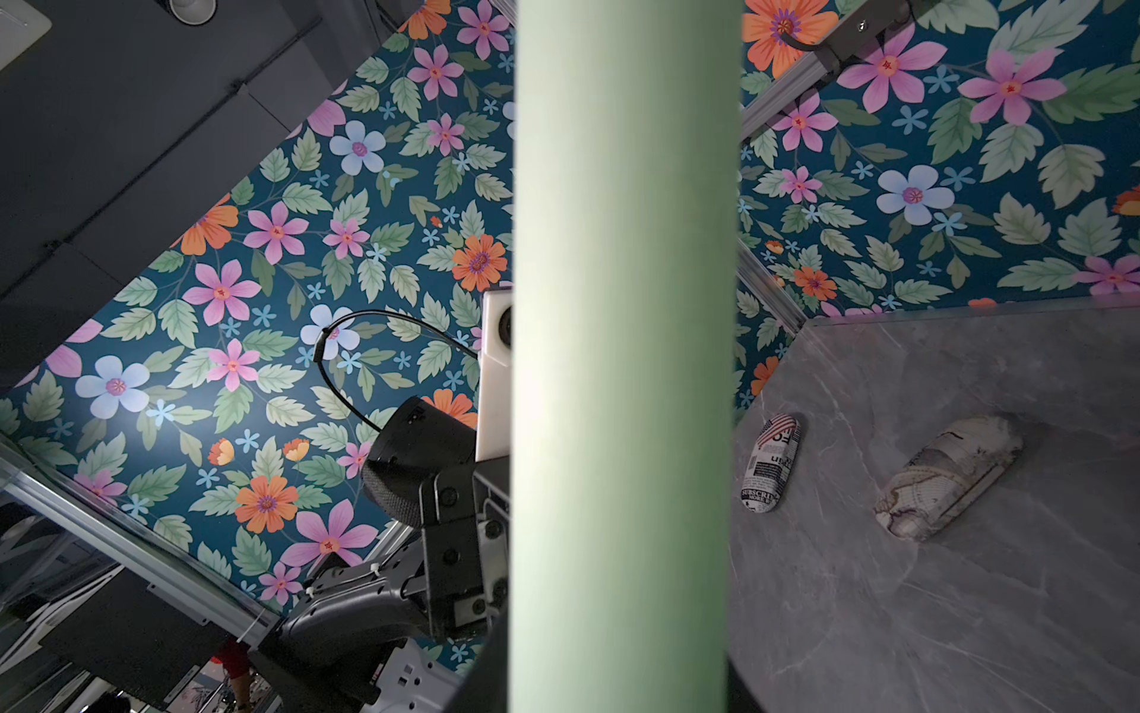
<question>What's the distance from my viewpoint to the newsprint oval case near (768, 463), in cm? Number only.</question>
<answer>62.4</answer>
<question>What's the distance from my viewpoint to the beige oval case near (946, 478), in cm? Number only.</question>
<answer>41.6</answer>
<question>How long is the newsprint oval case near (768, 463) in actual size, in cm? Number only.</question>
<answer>16.5</answer>
